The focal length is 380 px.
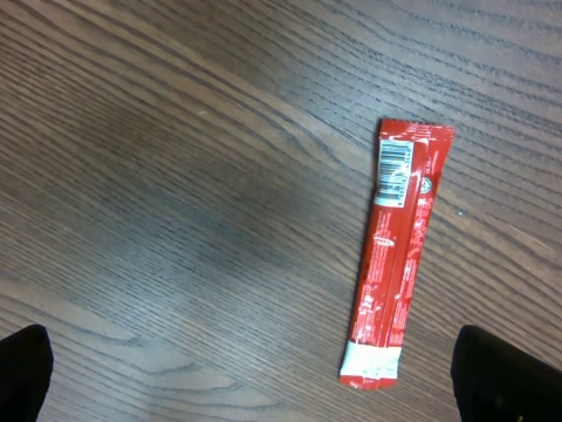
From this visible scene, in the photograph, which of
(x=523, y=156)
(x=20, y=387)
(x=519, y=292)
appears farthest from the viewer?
(x=519, y=292)

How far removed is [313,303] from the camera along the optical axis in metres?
0.23

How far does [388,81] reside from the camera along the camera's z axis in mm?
192

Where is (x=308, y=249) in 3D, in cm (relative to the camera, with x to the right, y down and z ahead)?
(1.5, 2.1, 21.6)

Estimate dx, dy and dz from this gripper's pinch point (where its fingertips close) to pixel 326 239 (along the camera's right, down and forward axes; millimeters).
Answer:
(34, -18, 120)

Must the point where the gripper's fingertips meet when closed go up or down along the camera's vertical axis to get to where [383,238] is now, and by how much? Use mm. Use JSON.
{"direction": "up", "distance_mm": 20}

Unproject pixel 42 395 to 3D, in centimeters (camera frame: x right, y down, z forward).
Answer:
(-5.9, 4.6, 8.9)

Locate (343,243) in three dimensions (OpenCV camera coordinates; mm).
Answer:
(34, 18, 215)

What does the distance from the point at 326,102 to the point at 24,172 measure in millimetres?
166

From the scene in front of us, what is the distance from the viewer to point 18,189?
198mm

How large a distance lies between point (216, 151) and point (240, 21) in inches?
2.50

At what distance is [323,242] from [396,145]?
0.207 ft

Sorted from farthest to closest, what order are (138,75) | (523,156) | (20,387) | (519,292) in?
(519,292) > (523,156) > (138,75) > (20,387)

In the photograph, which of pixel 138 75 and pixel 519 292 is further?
pixel 519 292

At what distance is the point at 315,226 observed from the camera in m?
0.21

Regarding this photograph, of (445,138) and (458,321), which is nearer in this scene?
(445,138)

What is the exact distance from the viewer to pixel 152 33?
0.587 feet

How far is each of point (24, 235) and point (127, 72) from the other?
0.11 metres

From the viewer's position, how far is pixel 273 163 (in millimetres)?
201

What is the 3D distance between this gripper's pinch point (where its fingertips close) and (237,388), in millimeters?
169

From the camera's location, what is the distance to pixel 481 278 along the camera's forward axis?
22.5 centimetres

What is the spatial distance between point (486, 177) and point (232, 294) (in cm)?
15.2

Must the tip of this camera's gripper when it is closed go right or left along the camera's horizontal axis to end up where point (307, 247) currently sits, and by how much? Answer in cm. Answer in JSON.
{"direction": "right", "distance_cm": 2.4}

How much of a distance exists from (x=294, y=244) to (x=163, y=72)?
0.373 feet

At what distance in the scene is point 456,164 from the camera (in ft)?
0.67

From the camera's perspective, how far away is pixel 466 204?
21.2 centimetres

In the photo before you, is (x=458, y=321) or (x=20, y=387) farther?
(x=458, y=321)
